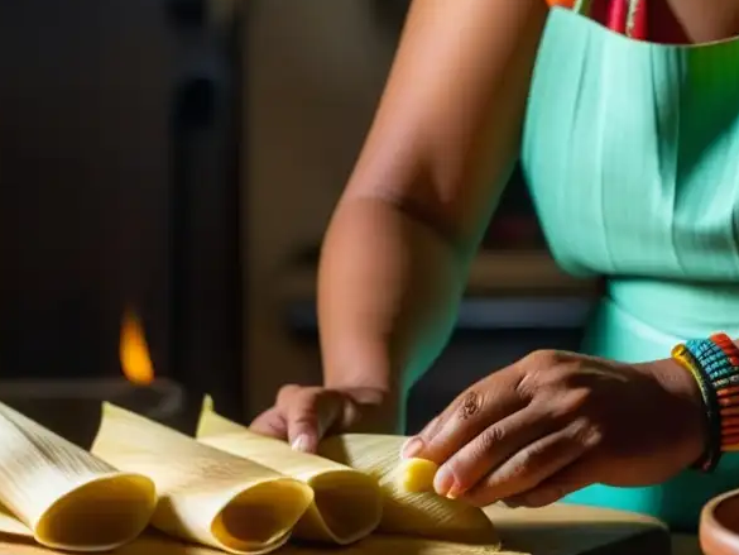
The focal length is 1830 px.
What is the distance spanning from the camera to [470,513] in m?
1.46

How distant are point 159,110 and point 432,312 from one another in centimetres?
253

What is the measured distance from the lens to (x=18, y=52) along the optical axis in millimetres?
4285

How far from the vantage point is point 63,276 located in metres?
4.38

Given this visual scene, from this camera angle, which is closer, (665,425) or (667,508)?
(665,425)

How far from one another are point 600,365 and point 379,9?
308cm

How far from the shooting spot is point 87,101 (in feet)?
14.2

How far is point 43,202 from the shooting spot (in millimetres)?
4368

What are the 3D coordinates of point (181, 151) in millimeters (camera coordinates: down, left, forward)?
(-299, 446, 4349)

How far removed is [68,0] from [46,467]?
9.59ft

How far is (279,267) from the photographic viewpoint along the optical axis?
14.1 feet

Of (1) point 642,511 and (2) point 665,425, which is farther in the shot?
(1) point 642,511

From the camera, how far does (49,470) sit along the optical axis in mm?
1487

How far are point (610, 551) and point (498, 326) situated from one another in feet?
8.80

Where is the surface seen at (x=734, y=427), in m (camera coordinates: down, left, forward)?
(0.11, -0.28, 1.39)

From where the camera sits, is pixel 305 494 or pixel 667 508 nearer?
pixel 305 494

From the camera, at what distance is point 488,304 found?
4.15 meters

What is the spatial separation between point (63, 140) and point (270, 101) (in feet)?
1.63

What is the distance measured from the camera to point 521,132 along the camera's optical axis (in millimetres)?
1945

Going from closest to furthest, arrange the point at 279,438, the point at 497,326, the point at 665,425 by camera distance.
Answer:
the point at 665,425
the point at 279,438
the point at 497,326

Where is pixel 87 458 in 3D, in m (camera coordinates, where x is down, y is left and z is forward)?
(0.15, 0.23, 1.51)

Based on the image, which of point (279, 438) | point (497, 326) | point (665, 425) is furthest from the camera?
point (497, 326)

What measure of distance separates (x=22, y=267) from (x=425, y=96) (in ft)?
8.67
